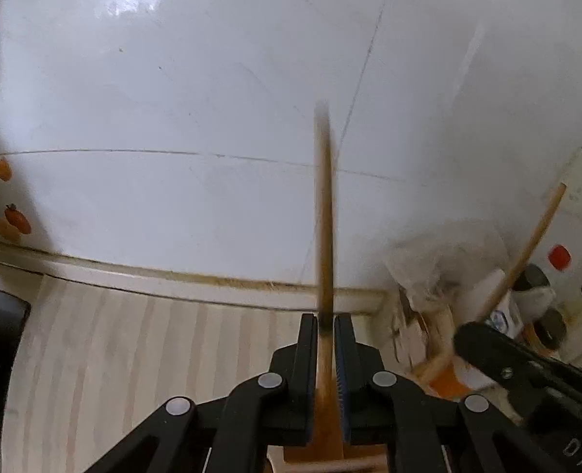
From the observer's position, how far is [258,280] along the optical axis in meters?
0.374

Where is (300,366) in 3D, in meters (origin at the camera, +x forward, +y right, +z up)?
(0.078, 0.002, -0.037)

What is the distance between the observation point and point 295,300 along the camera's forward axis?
38.5cm

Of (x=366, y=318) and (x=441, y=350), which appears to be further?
(x=366, y=318)

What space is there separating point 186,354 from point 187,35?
0.338 m

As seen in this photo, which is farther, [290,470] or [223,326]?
[223,326]

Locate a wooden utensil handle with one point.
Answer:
[324,216]

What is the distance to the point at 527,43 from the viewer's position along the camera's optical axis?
13.6 centimetres

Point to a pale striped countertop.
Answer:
(127,351)

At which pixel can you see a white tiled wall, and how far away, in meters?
(224,85), 0.191 meters

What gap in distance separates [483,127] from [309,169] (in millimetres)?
156

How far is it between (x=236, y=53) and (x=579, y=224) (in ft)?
1.537

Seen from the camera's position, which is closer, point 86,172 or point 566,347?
point 86,172

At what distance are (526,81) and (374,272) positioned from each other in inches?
10.84

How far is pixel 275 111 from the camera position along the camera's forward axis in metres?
0.208

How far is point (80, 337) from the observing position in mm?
316

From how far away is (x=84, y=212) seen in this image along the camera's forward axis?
0.937 feet

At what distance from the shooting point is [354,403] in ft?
0.222

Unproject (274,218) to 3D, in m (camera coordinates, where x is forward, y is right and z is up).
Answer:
(0.292, -0.016, 0.018)

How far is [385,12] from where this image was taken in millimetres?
146
